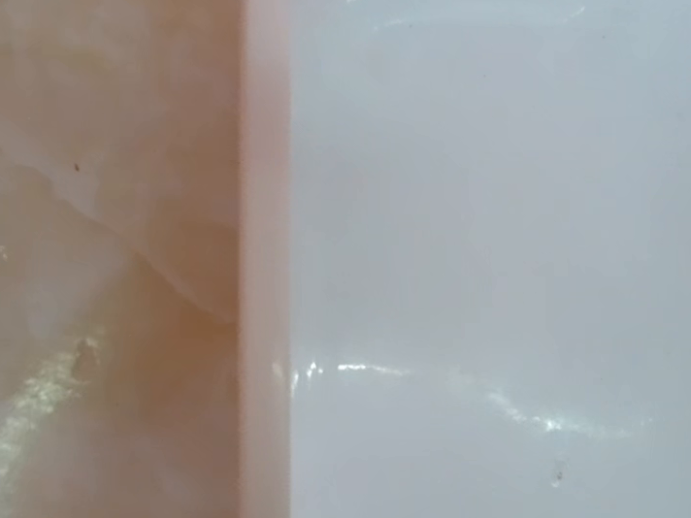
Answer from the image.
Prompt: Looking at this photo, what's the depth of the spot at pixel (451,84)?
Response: About 0.141 m.

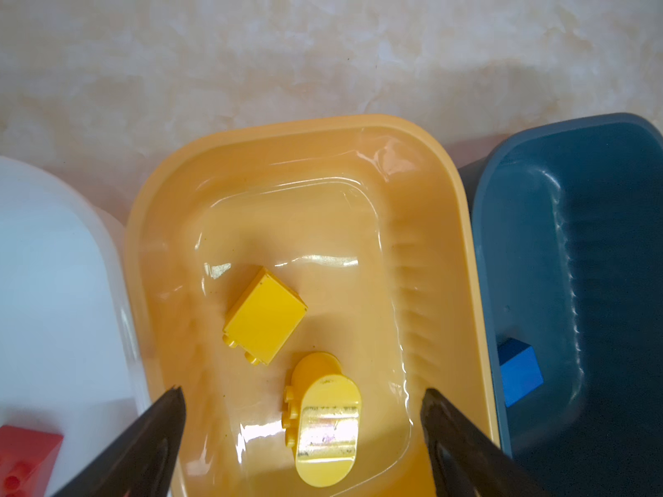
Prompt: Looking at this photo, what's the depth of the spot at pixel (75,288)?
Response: About 0.146 m.

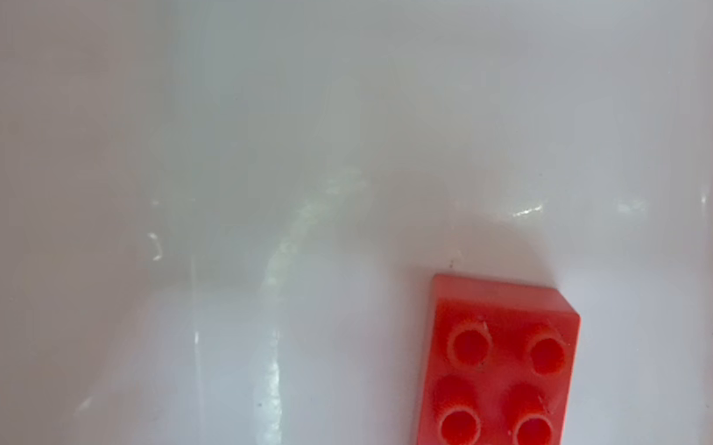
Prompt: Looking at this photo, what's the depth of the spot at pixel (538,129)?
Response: About 0.133 m.

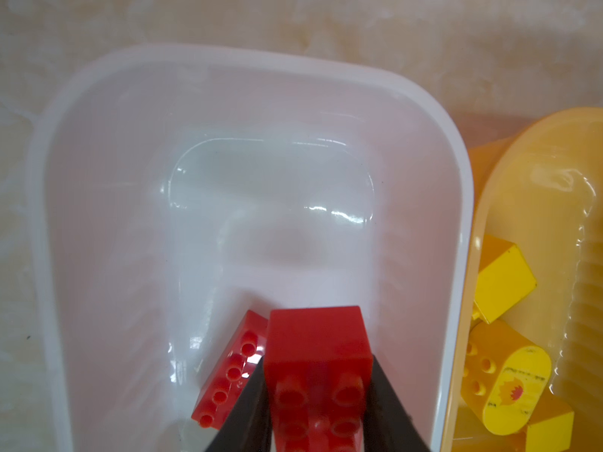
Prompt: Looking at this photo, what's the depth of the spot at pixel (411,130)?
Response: About 0.106 m.

